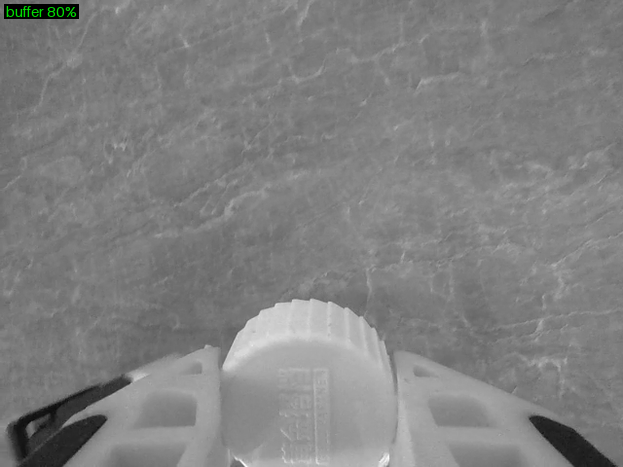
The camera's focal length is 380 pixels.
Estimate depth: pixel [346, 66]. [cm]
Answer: 35.0 cm
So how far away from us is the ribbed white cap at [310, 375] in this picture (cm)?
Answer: 7.9 cm
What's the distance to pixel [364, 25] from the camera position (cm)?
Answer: 34.5 cm
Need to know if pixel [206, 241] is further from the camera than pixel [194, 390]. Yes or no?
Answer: Yes
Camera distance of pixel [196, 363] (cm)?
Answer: 8.3 cm
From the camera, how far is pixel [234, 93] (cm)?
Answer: 39.1 cm
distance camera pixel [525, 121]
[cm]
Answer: 29.7 cm
